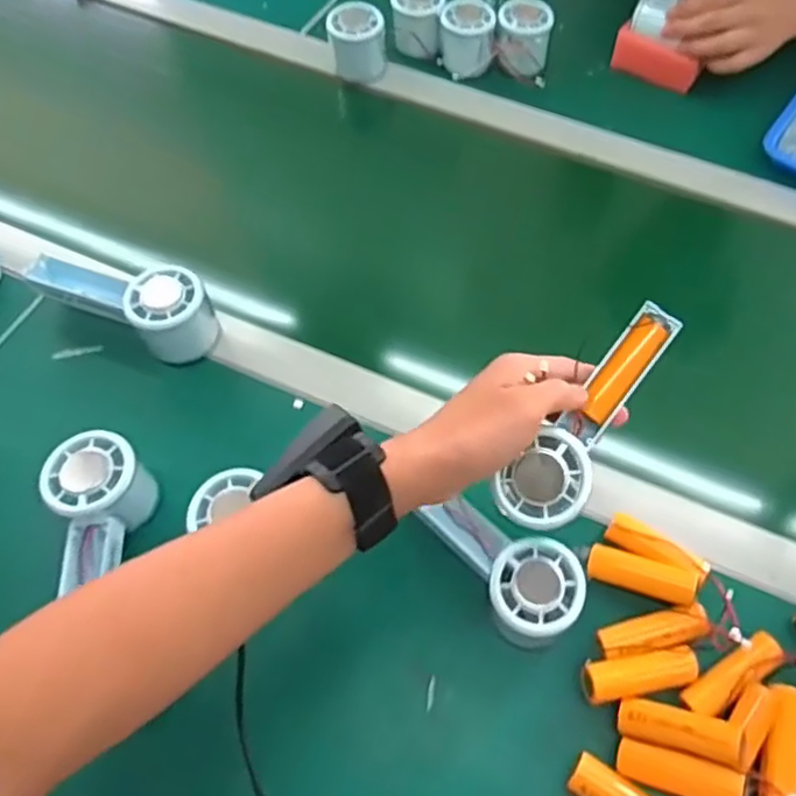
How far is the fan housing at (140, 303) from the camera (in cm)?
57.5
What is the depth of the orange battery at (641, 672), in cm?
44.8
